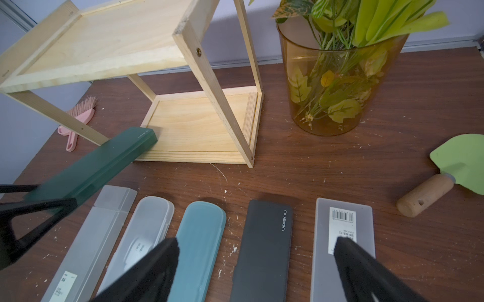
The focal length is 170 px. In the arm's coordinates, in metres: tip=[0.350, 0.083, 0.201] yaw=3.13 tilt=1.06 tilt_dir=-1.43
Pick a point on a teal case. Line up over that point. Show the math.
Teal case: at (202, 224)
Spot straight below the gripper: (279, 260)
Gap right in the image: about -0.125 m
Gap up in the image: about 0.049 m
Image right, in the arm's axes = (cos(yaw), sin(yaw)) = (cos(3.13), sin(3.13)) = (-1.000, 0.012)
Image up, in the arm's axes = (-sin(yaw), cos(yaw)) = (-0.012, -1.000)
Move = gap right * image right + gap up * image up = -0.125 * (-1.000, 0.012) + 0.049 * (-0.012, -1.000) = (0.124, -0.051) m
Target = tip + move = (0.350, 0.083) + (0.124, -0.051) = (0.474, 0.032) m
Length of the move = sqrt(0.124^2 + (-0.051)^2) = 0.134 m
Lined up before the move (within 0.02 m)? 0.134 >= 0.02, so no
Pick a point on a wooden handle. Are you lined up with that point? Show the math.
Wooden handle: at (424, 195)
Spot straight below the gripper: (279, 260)
Gap right in the image: about 0.192 m
Gap up in the image: about 0.067 m
Image right, in the arm's axes = (cos(yaw), sin(yaw)) = (cos(3.13), sin(3.13)) = (-1.000, 0.012)
Image up, in the arm's axes = (-sin(yaw), cos(yaw)) = (-0.012, -1.000)
Move = gap right * image right + gap up * image up = 0.192 * (-1.000, 0.012) + 0.067 * (-0.012, -1.000) = (-0.193, -0.065) m
Target = tip + move = (0.350, 0.083) + (-0.193, -0.065) = (0.157, 0.018) m
Length of the move = sqrt((-0.193)^2 + (-0.065)^2) = 0.204 m
Lined up (within 0.02 m)? 0.204 >= 0.02, so no
